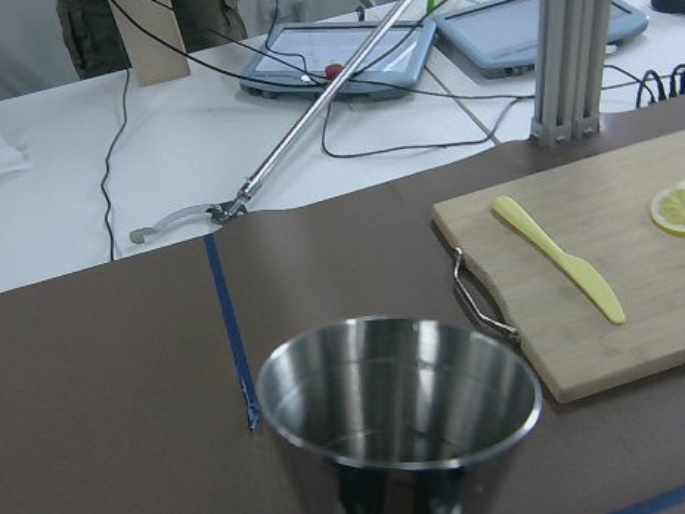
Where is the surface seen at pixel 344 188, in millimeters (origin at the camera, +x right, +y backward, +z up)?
(3, -911, 91)

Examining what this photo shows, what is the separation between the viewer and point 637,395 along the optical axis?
49.5 cm

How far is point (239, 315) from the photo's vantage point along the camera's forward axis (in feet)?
1.984

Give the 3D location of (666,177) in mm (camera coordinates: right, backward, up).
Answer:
(304, -644, 74)

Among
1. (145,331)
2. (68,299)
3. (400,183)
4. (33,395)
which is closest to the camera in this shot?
(33,395)

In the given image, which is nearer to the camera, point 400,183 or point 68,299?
point 68,299

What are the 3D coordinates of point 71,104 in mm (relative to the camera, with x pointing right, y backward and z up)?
(-474, -1192, 267)

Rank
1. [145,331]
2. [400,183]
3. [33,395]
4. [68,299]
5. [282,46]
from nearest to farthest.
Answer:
[33,395] → [145,331] → [68,299] → [400,183] → [282,46]

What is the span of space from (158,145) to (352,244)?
514 mm

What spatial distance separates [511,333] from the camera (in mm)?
539

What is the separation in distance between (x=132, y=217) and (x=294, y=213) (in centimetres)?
31.7

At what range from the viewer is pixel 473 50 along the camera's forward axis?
42.80 inches

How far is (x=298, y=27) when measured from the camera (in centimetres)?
122.5

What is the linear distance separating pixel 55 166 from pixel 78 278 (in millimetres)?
444

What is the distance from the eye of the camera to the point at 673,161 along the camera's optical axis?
2.171 feet

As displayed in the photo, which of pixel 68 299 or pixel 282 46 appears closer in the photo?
pixel 68 299

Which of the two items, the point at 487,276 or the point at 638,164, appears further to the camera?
the point at 638,164

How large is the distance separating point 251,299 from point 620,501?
1.101 feet

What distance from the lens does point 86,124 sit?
3.695 ft

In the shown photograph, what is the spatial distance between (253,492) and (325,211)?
30.8 centimetres

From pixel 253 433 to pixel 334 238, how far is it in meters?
0.222

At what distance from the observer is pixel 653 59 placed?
105.2cm

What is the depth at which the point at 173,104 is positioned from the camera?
1144 millimetres
